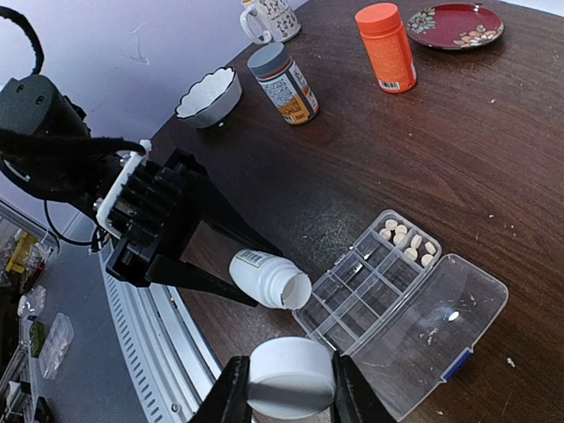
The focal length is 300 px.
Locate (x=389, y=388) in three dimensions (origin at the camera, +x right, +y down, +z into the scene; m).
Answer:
(0.079, 0.137, 0.192)

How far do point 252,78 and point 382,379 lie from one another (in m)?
0.537

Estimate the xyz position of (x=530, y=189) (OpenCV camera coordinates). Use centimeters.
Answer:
(22.3, -1.9, 21.0)

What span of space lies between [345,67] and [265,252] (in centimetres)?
35.6

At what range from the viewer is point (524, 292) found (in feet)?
0.578

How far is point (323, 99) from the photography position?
408 millimetres

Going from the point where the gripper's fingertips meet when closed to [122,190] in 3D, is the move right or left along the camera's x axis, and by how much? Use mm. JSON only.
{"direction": "left", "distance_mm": 68}

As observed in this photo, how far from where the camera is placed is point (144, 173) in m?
0.118

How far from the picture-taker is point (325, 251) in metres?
0.283

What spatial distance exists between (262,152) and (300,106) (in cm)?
8.4

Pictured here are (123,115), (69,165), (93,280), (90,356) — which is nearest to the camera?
(69,165)

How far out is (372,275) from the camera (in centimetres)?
24.8

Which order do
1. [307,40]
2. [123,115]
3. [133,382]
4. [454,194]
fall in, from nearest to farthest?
[454,194] < [133,382] < [307,40] < [123,115]

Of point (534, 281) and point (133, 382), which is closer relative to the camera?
point (534, 281)

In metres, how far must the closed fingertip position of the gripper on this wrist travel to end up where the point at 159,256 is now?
0.119

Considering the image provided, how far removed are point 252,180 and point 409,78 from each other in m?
0.240

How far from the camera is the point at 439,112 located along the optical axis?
0.301 meters

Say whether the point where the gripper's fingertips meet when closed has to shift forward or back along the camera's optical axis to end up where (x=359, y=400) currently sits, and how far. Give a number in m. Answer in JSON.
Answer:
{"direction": "back", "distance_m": 0.028}

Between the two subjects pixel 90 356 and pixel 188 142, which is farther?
pixel 188 142

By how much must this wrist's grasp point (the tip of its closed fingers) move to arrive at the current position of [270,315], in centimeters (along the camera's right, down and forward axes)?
(-1.6, 4.7, 18.2)

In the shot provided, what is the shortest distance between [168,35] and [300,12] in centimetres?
33.2

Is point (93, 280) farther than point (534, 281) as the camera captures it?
Yes

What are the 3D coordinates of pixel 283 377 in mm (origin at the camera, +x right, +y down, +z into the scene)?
(-1, 45, 72)

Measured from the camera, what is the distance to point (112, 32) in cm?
51.5

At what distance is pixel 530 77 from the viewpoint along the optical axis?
0.850 ft

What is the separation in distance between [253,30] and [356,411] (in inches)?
25.03

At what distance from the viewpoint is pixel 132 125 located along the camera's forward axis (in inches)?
25.26
